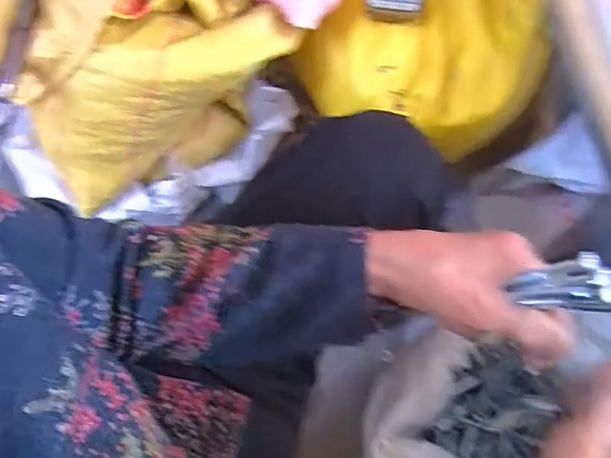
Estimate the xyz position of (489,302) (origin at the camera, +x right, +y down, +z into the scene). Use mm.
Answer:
(110, 44, 288)

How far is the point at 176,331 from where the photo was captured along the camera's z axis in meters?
0.346

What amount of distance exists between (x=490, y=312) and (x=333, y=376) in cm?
53.8

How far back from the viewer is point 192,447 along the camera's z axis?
0.375m

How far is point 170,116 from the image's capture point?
48.9 centimetres

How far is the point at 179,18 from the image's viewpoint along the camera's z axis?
47.0 cm

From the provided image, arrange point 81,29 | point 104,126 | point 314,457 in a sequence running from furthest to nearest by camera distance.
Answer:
1. point 314,457
2. point 104,126
3. point 81,29

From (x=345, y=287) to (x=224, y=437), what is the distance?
0.156 meters

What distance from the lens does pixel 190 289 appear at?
1.086ft

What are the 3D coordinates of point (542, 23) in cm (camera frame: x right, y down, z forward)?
(25.9, -22.4, 49.9)

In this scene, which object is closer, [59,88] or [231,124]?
[59,88]

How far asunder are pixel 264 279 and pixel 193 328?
65 mm

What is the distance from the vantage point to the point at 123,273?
1.105 ft

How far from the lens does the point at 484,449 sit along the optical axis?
557mm

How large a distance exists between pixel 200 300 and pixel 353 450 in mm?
548

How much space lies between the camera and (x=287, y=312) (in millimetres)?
334

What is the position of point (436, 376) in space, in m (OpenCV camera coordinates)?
(0.124, 0.138, 0.463)

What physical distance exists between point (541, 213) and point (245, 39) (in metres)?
0.460

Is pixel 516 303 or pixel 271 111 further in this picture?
pixel 271 111

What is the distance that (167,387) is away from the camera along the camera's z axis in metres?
0.369

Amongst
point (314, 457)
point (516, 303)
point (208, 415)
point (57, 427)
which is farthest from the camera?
point (314, 457)

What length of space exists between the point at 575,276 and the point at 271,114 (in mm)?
395

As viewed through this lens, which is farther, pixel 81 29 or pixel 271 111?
pixel 271 111
